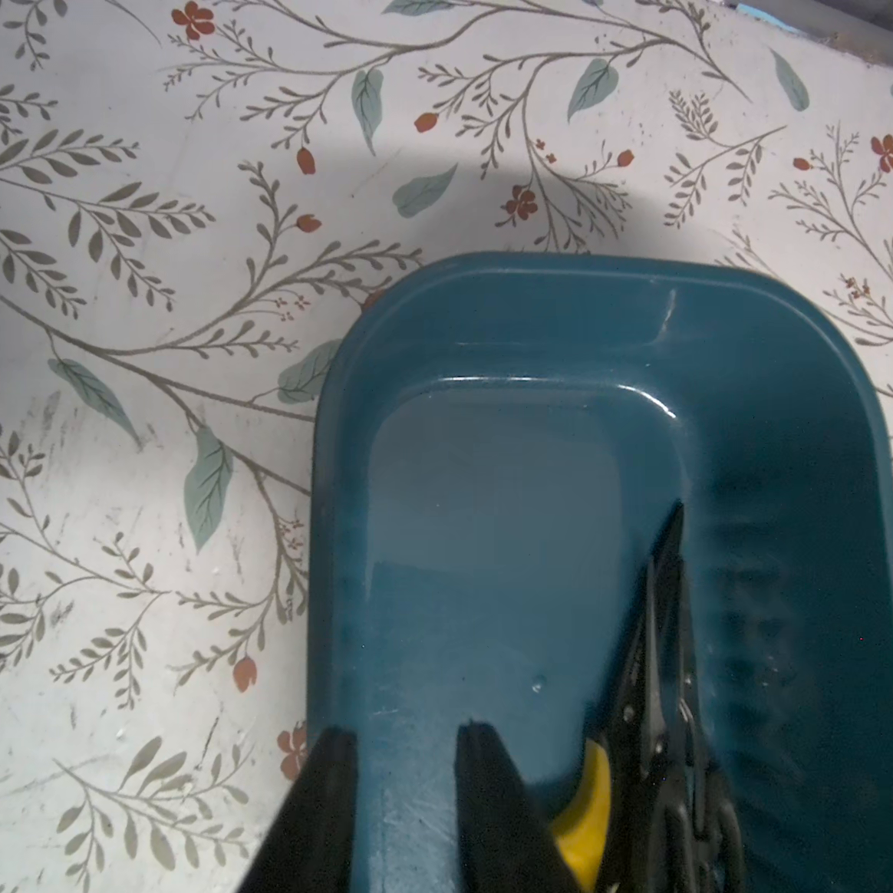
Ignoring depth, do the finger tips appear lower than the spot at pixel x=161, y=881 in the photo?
No.
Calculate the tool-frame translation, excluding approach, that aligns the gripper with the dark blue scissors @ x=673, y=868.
9 cm right / 10 cm down.
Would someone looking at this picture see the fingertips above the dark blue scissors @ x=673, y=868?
Yes.
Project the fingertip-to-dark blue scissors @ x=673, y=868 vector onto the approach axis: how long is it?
3 cm.
